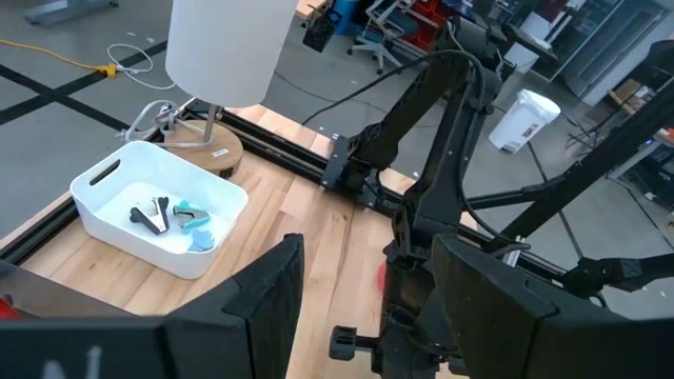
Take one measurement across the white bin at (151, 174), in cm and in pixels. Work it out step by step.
Real size ≈ 15.3 cm
Opposite edges: (129, 253), (176, 157)
Size in pixels = √((176 - 129)² + (253 - 157)²) = 107 px
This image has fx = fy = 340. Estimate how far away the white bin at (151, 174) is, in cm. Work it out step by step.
Depth = focal length × real size / size in pixels = 340 × 15.3 / 107 = 48.6 cm
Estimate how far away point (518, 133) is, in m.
3.558
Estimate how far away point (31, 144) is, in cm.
146.9
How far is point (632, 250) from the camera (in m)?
3.278
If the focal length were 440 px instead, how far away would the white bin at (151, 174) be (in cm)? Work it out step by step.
Depth = focal length × real size / size in pixels = 440 × 15.3 / 107 = 62.9 cm
